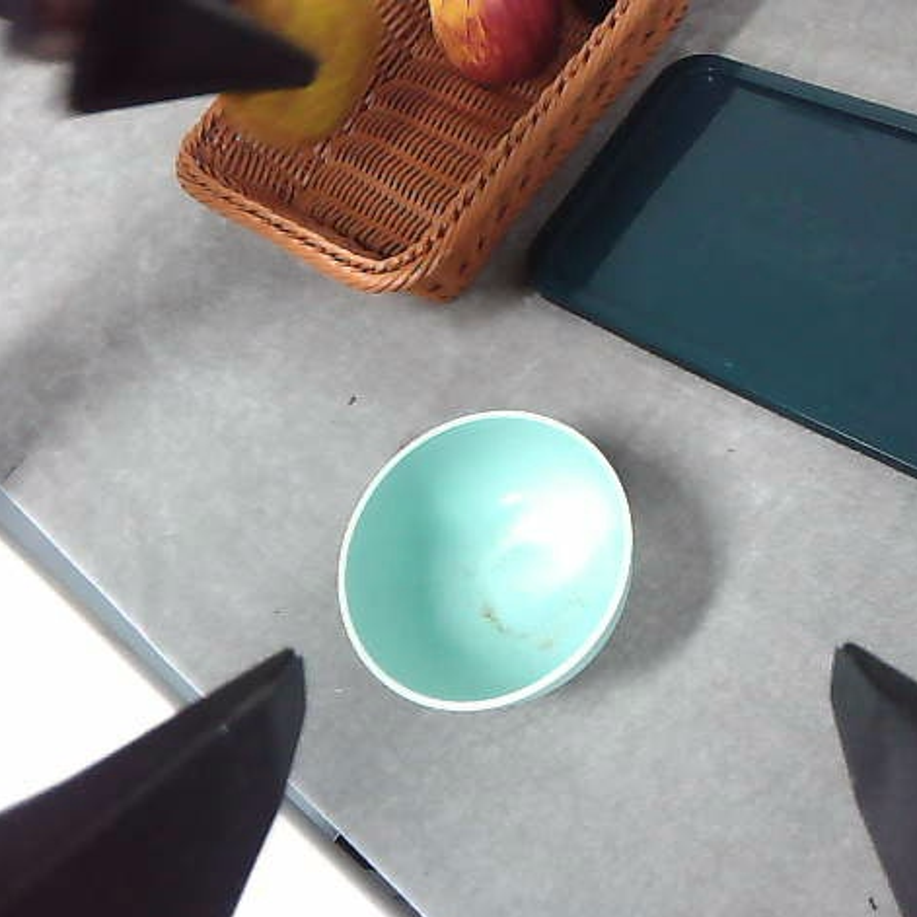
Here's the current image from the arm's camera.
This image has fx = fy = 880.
Operator check: the bowl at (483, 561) left or right of TCP? Answer in a sentence.
=> The bowl lies to the gripper's left.
Relative to the gripper, is the basket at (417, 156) on the left? Write 1 for yes and 0 for no.
=> 1
Tell me if the dark teal rectangular plate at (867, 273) is further right than the fingers. Write 1 for yes and 0 for no.
=> 1
How far is the dark teal rectangular plate from where the picture was taken? Answer in a sentence.
=> Relative to the camera, the dark teal rectangular plate sits at a depth of 395 mm.
Find the distance between the bowl and the camera. Answer in a sentence.
=> The bowl is at a depth of 394 mm.
